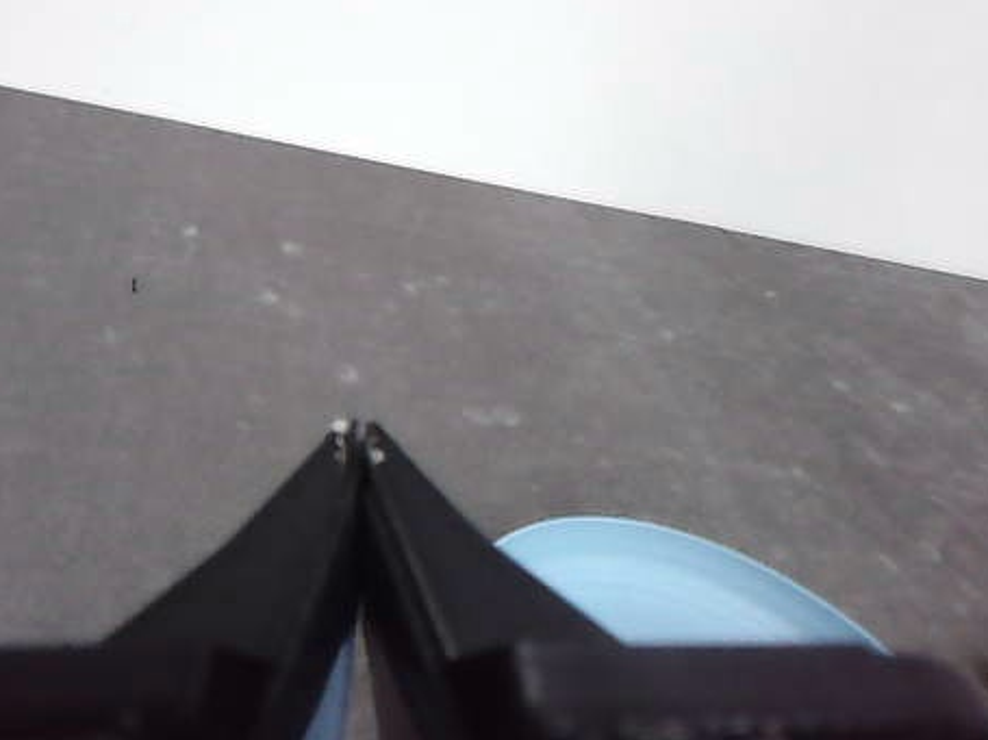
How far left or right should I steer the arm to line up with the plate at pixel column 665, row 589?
130 millimeters right.
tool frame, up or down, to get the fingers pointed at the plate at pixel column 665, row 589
Down.
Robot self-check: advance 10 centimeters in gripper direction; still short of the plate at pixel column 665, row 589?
Yes.
